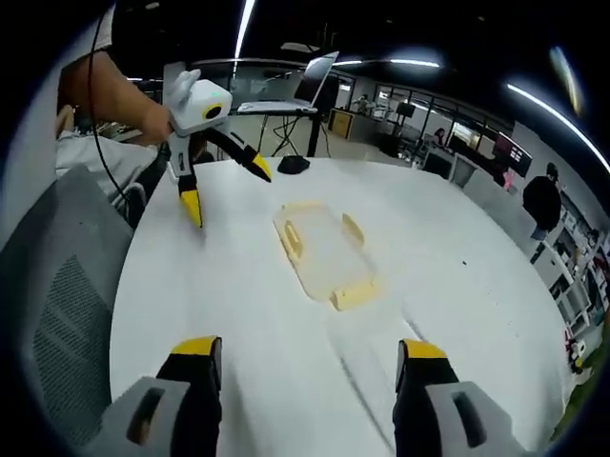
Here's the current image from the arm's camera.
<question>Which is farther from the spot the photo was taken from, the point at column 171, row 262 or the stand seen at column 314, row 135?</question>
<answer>the stand seen at column 314, row 135</answer>
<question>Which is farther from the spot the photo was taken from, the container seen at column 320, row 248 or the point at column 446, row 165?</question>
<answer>the point at column 446, row 165</answer>
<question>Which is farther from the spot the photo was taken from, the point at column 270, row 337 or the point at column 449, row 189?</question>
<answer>the point at column 449, row 189</answer>
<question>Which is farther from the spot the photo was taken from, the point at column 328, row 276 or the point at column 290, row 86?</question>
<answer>the point at column 290, row 86</answer>
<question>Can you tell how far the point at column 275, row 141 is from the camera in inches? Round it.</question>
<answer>approximately 115 inches</answer>
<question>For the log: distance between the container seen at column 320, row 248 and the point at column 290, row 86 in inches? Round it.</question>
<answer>approximately 235 inches</answer>
